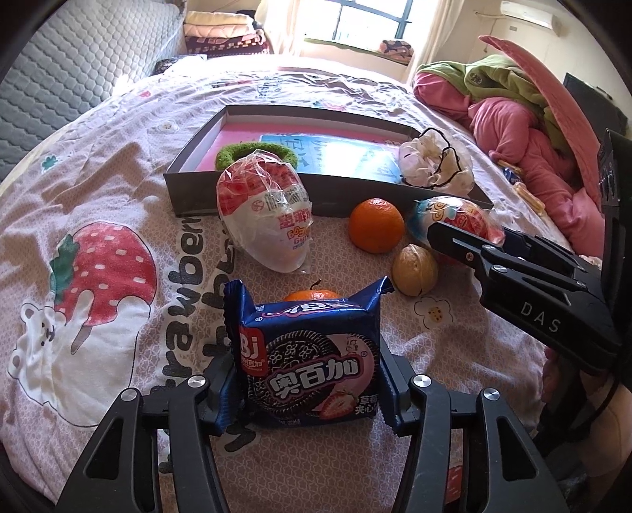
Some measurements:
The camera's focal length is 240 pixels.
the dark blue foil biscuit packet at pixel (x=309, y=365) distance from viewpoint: 8.4 cm
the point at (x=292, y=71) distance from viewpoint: 65.8 cm
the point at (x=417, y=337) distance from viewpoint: 13.0 cm
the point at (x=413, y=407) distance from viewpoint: 6.7 cm
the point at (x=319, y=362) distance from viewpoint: 8.5 cm
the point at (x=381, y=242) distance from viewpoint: 16.3 cm
